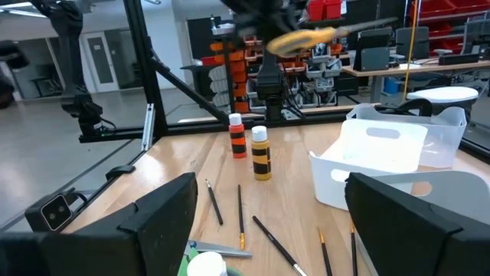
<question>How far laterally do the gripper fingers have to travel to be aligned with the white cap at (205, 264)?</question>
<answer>Best guess: 4.3cm to the left.</answer>
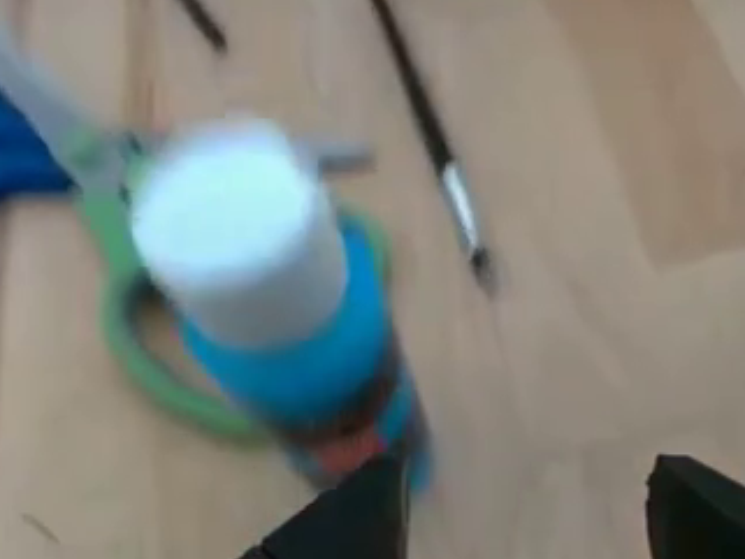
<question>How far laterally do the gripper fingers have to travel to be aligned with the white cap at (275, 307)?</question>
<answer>Best guess: 3.9cm to the left.</answer>
